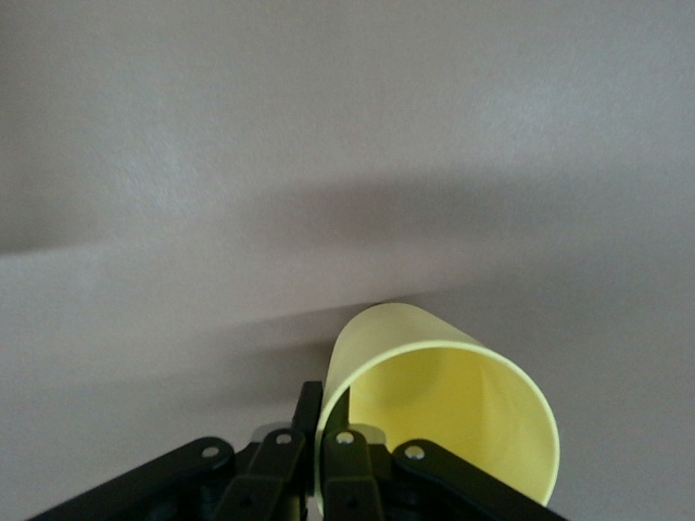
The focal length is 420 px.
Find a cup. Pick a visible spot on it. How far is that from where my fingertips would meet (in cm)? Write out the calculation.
Where the fingertips would meet: at (324, 424), depth ≈ 16.4 cm
Cup: at (420, 380), depth ≈ 21.4 cm
Forward = object depth − fingertip depth = 21.4 − 16.4 = 5.0 cm
Right of the fingertips ≈ 4.6 cm
Down from the fingertips ≈ -0.4 cm
Total distance = √(forward² + right² + down²) = √(5.0² + 4.6² + (-0.4)²) = 6.8 cm
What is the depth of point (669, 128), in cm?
20.5
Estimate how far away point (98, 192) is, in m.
0.183
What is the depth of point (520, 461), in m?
0.149
